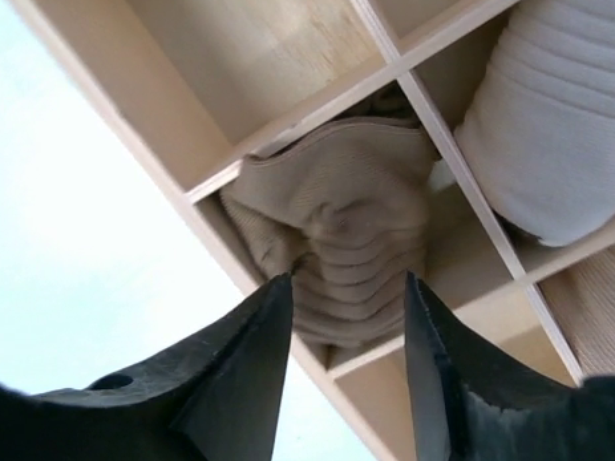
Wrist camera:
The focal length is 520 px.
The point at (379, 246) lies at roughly 160 mm from the camera.
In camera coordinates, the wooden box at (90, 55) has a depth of 153 mm.
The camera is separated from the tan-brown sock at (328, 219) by 157 mm.
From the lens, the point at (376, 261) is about 162 mm away.
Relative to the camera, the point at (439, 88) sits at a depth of 169 mm.
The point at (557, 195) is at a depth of 142 mm.
